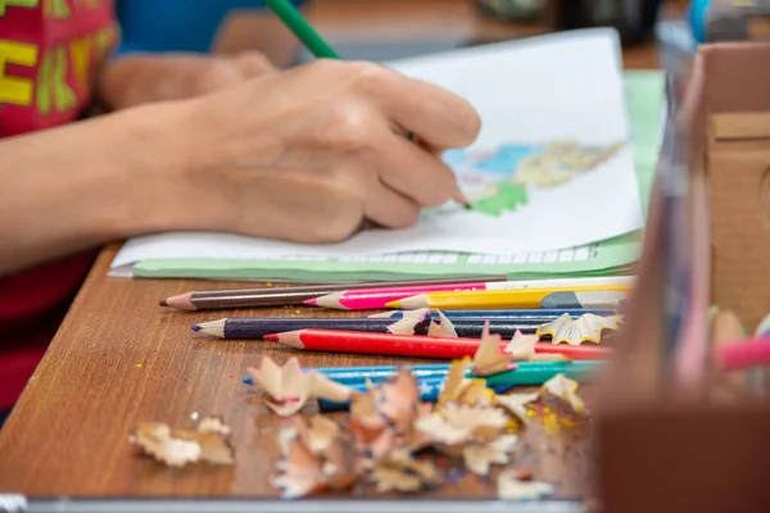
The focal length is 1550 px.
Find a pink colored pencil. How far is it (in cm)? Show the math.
Location: (410, 291)
Edge pixels: (304, 302), (633, 278)
Apparent span = √((633 − 304)² + (302 − 278)²) = 330 px
Real span ≈ 11.6 cm
Distance = focal length × real span / apparent span = 1550 × 11.6 / 330 = 54.5 cm
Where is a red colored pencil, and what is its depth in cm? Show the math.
Location: (413, 345)
Edge pixels: (265, 337), (611, 353)
Apparent span = √((611 − 265)² + (353 − 337)²) = 346 px
Real span ≈ 11.4 cm
Distance = focal length × real span / apparent span = 1550 × 11.4 / 346 = 51.1 cm
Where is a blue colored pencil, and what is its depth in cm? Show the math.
Location: (440, 373)
Edge pixels: (245, 378), (605, 363)
Apparent span = √((605 − 245)² + (378 − 363)²) = 360 px
Real span ≈ 11.4 cm
Distance = focal length × real span / apparent span = 1550 × 11.4 / 360 = 49.1 cm
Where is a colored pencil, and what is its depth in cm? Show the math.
Location: (357, 325)
Edge pixels: (193, 327), (555, 317)
Apparent span = √((555 − 193)² + (327 − 317)²) = 362 px
Real span ≈ 12.3 cm
Distance = focal length × real span / apparent span = 1550 × 12.3 / 362 = 52.7 cm
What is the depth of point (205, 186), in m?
0.611
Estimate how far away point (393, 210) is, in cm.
61.1
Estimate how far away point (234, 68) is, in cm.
74.2
